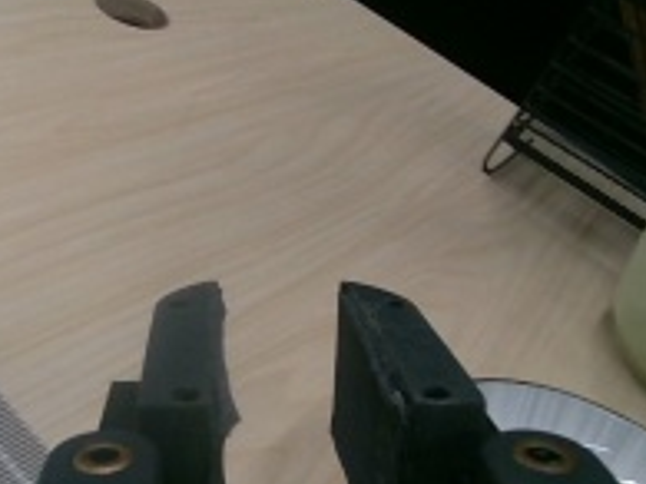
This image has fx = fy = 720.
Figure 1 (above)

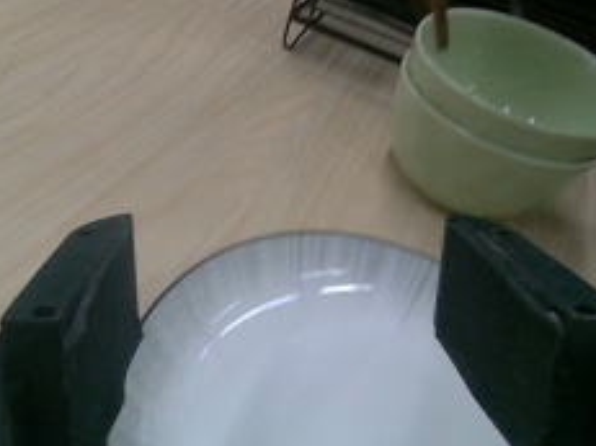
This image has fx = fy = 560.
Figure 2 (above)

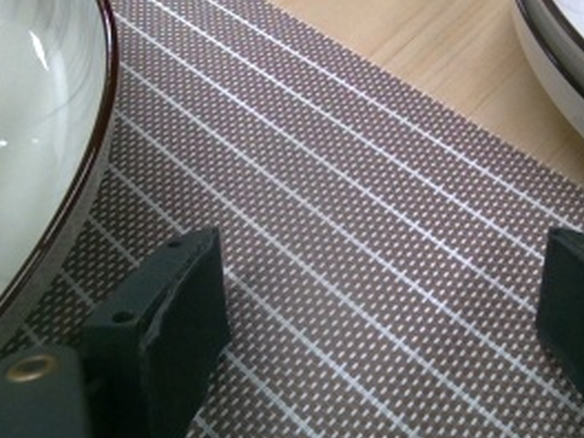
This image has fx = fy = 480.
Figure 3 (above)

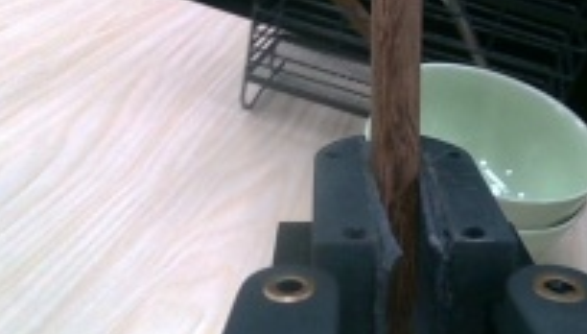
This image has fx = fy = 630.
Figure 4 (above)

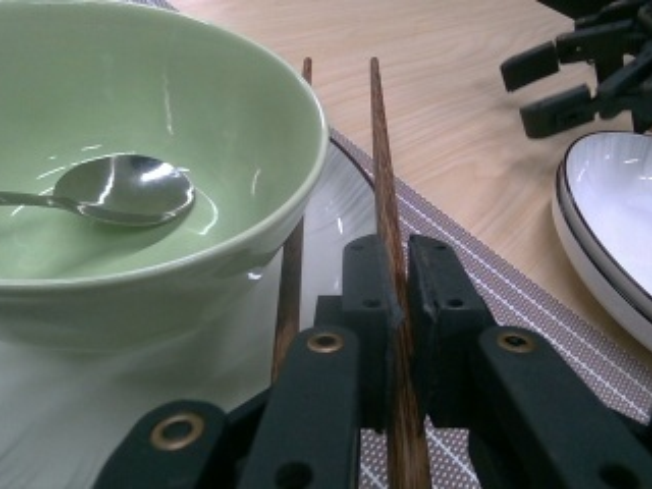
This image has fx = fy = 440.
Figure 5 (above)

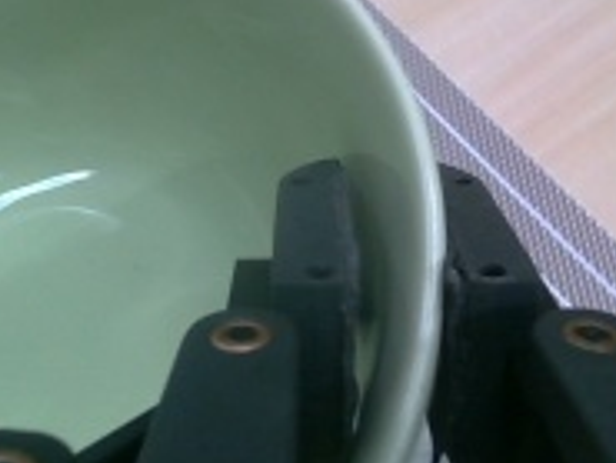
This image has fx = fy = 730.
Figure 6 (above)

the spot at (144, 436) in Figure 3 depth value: 6.5 cm
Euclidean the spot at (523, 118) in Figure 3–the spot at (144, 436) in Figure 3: 12.3 cm
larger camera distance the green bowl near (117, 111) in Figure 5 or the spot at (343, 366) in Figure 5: The green bowl near (117, 111) in Figure 5
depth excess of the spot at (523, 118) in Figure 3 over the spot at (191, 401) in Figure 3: 5.6 cm
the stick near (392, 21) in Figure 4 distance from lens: 8.8 cm
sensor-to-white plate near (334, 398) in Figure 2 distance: 22.7 cm
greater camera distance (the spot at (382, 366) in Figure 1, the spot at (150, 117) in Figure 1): The spot at (150, 117) in Figure 1
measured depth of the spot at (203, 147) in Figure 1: 37.5 cm
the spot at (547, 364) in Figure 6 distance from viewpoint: 6.3 cm
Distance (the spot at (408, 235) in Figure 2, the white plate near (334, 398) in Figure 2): 12.5 cm
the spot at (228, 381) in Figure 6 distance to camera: 6.3 cm
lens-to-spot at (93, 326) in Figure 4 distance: 28.1 cm
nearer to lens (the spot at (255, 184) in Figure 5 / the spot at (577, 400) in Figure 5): The spot at (577, 400) in Figure 5
